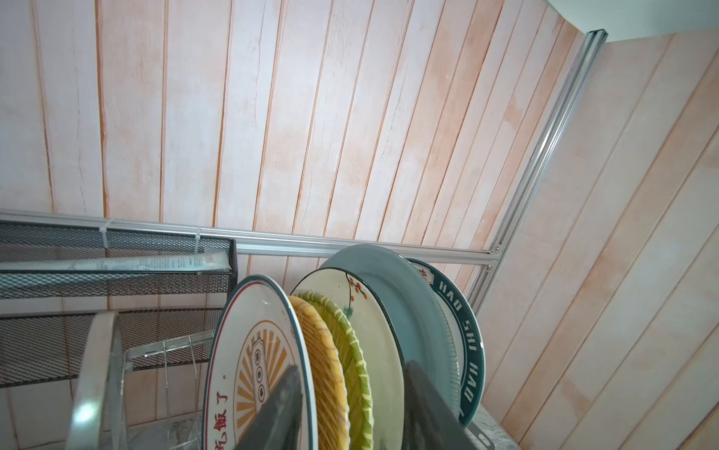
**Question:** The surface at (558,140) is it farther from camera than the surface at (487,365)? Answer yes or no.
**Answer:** no

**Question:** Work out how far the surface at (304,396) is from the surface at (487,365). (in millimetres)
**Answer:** 865 millimeters

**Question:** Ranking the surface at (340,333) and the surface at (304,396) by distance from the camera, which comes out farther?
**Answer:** the surface at (340,333)

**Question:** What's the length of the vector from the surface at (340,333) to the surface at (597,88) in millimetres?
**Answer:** 844 millimeters

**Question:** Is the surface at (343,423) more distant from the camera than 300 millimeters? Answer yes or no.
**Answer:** no

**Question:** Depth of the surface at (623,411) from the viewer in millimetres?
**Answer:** 544 millimeters

